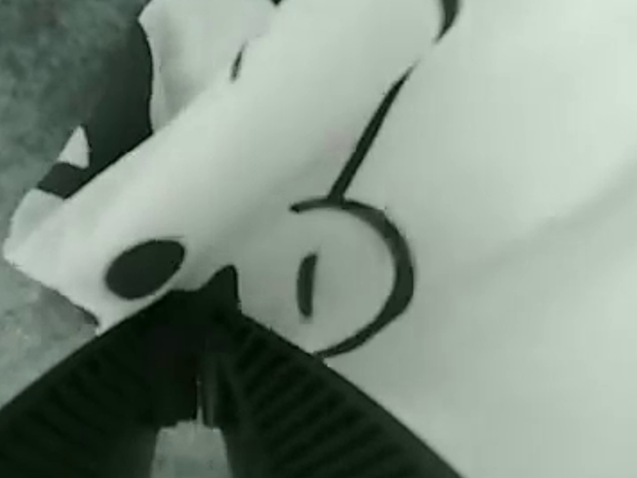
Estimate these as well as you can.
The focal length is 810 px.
From where the picture was taken, the white shirt located at x=564, y=201 is about 12.2 cm away.
Comparing how far the point at x=544, y=455 and the point at x=367, y=4 are from the camera, the farther is the point at x=544, y=455.
From the viewpoint of this photo, the point at x=448, y=65 is 11.5 cm away.
